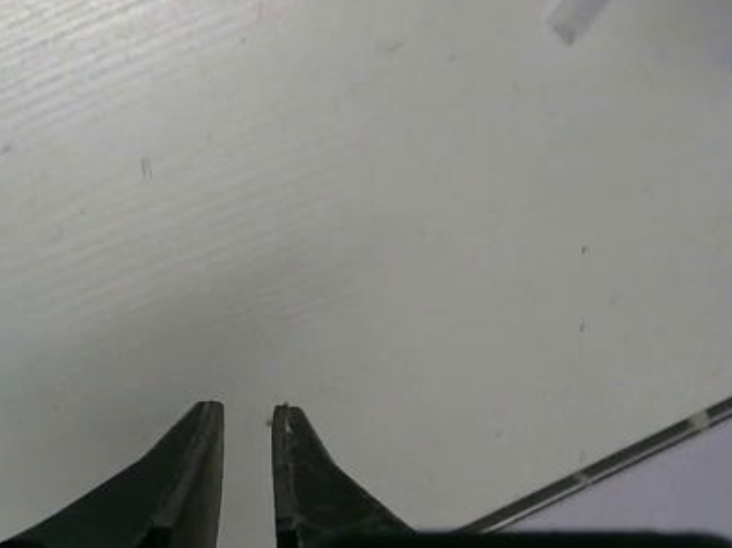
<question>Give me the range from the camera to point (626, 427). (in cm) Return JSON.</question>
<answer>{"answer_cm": 35.1}</answer>
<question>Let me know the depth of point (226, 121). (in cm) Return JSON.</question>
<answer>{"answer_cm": 26.8}</answer>
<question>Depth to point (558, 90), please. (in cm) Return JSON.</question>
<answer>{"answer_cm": 30.8}</answer>
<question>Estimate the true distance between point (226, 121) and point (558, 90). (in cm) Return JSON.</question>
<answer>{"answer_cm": 13.5}</answer>
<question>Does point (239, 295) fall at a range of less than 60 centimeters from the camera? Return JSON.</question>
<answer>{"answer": true}</answer>
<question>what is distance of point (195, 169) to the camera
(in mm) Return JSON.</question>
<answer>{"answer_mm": 267}</answer>
